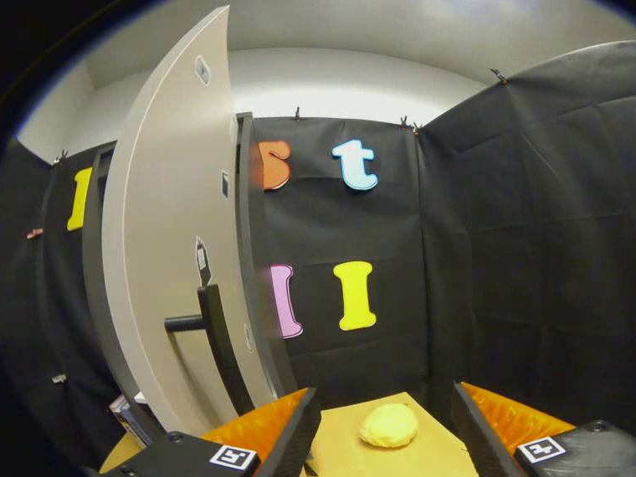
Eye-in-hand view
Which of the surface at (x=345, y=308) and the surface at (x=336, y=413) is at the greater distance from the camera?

the surface at (x=345, y=308)

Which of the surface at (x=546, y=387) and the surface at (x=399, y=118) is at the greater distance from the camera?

the surface at (x=399, y=118)

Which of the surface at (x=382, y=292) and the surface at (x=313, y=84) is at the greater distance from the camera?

the surface at (x=313, y=84)

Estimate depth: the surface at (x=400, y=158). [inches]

approximately 50.3 inches

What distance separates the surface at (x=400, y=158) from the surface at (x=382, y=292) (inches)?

approximately 30.3 inches

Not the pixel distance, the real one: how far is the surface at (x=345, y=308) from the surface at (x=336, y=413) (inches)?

approximately 20.1 inches

